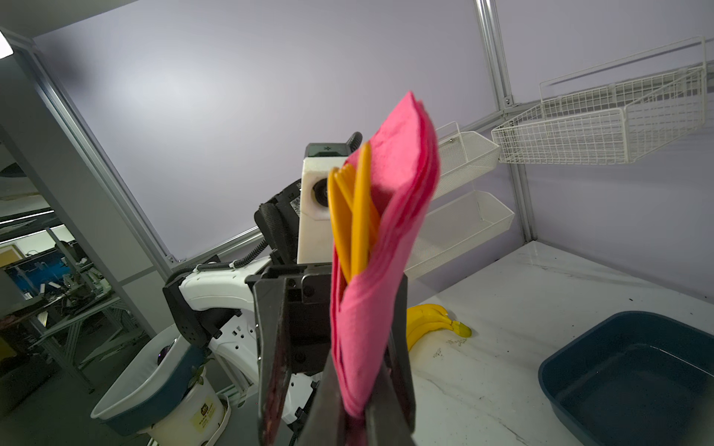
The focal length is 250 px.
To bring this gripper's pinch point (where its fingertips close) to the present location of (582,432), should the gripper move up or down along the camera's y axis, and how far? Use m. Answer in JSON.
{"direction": "down", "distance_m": 0.226}

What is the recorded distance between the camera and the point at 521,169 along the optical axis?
78.3 centimetres

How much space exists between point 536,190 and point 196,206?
977 millimetres

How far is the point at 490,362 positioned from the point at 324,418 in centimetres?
60.4

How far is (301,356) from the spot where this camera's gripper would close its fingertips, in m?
0.099

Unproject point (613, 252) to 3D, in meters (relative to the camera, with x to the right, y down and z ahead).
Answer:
(0.649, 0.085, 0.622)

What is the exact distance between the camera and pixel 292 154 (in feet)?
2.162

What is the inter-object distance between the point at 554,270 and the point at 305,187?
78.6 centimetres

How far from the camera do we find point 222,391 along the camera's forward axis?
764 millimetres

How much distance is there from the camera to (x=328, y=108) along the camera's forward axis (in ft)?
2.141

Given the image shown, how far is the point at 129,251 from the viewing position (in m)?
0.809

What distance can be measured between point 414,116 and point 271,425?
0.399ft

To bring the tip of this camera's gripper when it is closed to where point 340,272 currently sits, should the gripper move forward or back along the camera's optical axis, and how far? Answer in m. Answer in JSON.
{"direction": "back", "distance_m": 0.027}

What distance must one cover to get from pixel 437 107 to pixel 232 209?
61.8 centimetres

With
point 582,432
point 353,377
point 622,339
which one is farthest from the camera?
point 622,339

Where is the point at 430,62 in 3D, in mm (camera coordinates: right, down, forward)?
(211, -388, 679)

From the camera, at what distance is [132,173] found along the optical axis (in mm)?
599

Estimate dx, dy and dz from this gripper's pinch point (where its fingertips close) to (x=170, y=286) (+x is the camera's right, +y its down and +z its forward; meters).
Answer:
(-0.283, 0.054, 0.297)

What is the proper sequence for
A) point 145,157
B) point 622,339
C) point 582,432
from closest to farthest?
point 582,432 < point 622,339 < point 145,157

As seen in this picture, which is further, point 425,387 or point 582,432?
point 425,387

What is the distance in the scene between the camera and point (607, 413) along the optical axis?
38.5 centimetres

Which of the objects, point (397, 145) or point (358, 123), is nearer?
point (397, 145)

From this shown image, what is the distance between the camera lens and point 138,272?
2.716 ft

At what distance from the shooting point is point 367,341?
6.3cm

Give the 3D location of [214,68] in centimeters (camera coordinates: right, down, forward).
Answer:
(-32.3, -32.2, 58.7)

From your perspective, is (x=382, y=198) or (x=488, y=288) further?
(x=488, y=288)

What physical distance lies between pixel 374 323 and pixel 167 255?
75.7 centimetres
